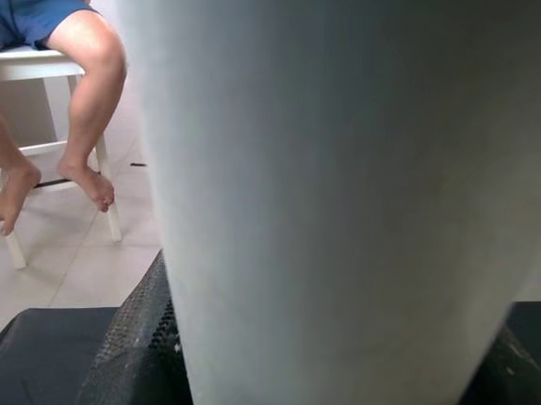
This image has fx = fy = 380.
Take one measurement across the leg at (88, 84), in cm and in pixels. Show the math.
True size ~ 54.8 cm
Opposite edges: (81, 10), (101, 210)
Size in the image = sqrt((101 - 81)**2 + (210 - 10)**2) = 201 px
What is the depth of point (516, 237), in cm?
5.3
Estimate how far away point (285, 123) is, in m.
0.048
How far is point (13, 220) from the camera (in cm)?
99.9
